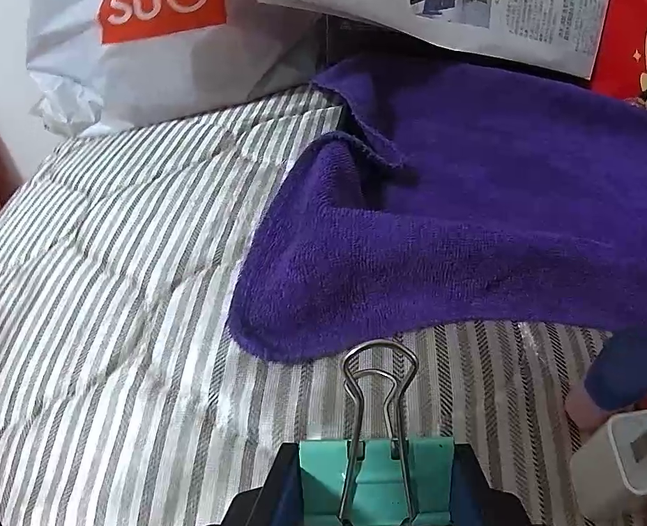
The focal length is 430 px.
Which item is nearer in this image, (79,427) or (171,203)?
(79,427)

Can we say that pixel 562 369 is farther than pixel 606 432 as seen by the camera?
Yes

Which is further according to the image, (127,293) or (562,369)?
(127,293)

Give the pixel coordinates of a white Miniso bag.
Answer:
(139,2)

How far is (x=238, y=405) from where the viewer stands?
0.136 m

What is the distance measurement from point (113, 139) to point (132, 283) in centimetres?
17.6

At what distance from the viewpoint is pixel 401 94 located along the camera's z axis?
0.280 metres

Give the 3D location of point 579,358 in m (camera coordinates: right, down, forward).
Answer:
(0.098, 0.033, 0.140)

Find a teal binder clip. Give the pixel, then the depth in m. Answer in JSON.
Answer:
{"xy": [376, 483], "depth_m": 0.100}

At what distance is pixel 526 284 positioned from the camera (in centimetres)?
14.3

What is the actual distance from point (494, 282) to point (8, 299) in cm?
23.2

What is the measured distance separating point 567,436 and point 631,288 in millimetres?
63

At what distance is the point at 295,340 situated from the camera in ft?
0.476

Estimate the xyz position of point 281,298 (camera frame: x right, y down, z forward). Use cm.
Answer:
(-1.4, 1.2, 14.5)

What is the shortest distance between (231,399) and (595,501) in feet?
0.402

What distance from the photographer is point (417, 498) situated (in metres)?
0.098

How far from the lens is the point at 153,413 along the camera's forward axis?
0.442 feet

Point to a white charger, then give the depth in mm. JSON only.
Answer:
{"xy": [634, 466], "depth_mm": 85}

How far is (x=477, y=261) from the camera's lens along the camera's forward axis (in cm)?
14.1

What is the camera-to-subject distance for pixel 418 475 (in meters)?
0.100

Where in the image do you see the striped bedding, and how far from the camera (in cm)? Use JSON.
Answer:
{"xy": [90, 351], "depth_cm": 15.6}
